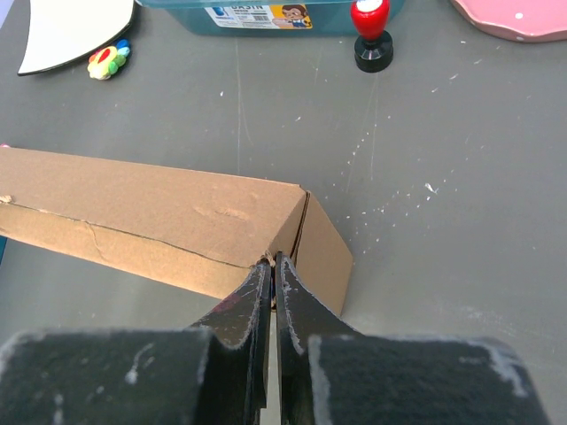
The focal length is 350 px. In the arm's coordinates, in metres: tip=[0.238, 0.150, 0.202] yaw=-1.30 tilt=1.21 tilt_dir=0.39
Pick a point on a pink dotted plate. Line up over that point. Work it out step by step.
Pink dotted plate: at (530, 21)
Spot straight below the gripper: (319, 287)
Error right in the image ≈ 0.198 m
Error up in the image ≈ 0.253 m
Image right, in the arm's axes = (cos(yaw), sin(yaw)) = (cos(-1.30), sin(-1.30)) = (0.267, -0.964)
Image up, in the arm's axes = (-sin(yaw), cos(yaw)) = (0.964, 0.267)
Move = error right × image right + error up × image up = 0.198 × (0.267, -0.964) + 0.253 × (0.964, 0.267) = (0.297, -0.123) m
New position = tip + move = (0.238, 0.150) + (0.297, -0.123) = (0.535, 0.027) m
Length of the move = √(0.297² + (-0.123)²) = 0.321 m
Already lined up (within 0.02 m)? 0.321 ≥ 0.02, so no
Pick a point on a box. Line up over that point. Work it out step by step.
Box: at (188, 229)
Spot straight below the gripper: (319, 287)
Error right in the image ≈ -0.037 m
Error up in the image ≈ 0.014 m
Image right, in the arm's axes = (cos(yaw), sin(yaw)) = (cos(-1.30), sin(-1.30)) = (0.267, -0.964)
Image up, in the arm's axes = (-sin(yaw), cos(yaw)) = (0.964, 0.267)
Move = error right × image right + error up × image up = -0.037 × (0.267, -0.964) + 0.014 × (0.964, 0.267) = (0.004, 0.039) m
New position = tip + move = (0.238, 0.150) + (0.004, 0.039) = (0.242, 0.189) m
Length of the move = √(0.004² + 0.039²) = 0.039 m
Already lined up (within 0.02 m)? 0.039 ≥ 0.02, so no
